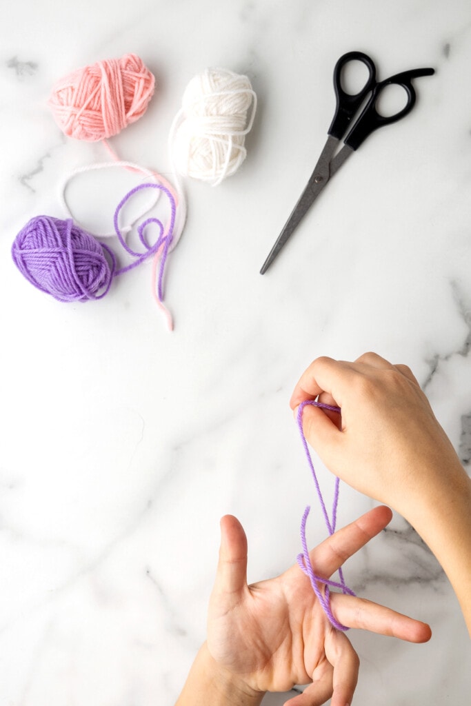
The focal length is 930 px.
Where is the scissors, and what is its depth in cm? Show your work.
Pixel: (353, 134)
Edges: (260, 271), (414, 68)
Size in the image = √((414 - 260)² + (271 - 68)²) = 255 px
Actual size ≈ 17.5 cm
Depth = focal length × actual size / size in the image = 930 × 17.5 / 255 = 63.8 cm
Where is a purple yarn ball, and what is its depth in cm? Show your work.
Pixel: (63, 260)
Edges: (17, 235), (110, 286)
Size in the image = √((110 - 17)² + (286 - 235)²) = 106 px
Actual size ≈ 7.0 cm
Depth = focal length × actual size / size in the image = 930 × 7.0 / 106 = 61.4 cm
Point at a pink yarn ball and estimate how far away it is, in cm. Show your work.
Pixel: (101, 97)
Edges: (56, 120), (152, 75)
Size in the image = √((152 - 56)² + (120 - 75)²) = 106 px
Actual size ≈ 7.0 cm
Depth = focal length × actual size / size in the image = 930 × 7.0 / 106 = 61.4 cm
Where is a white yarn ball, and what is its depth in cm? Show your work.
Pixel: (212, 125)
Edges: (198, 178), (228, 71)
Size in the image = √((228 - 198)² + (178 - 71)²) = 111 px
Actual size ≈ 7.3 cm
Depth = focal length × actual size / size in the image = 930 × 7.3 / 111 = 61.2 cm
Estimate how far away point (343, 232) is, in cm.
64.4
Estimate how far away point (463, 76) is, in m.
0.647
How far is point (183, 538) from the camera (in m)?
0.639
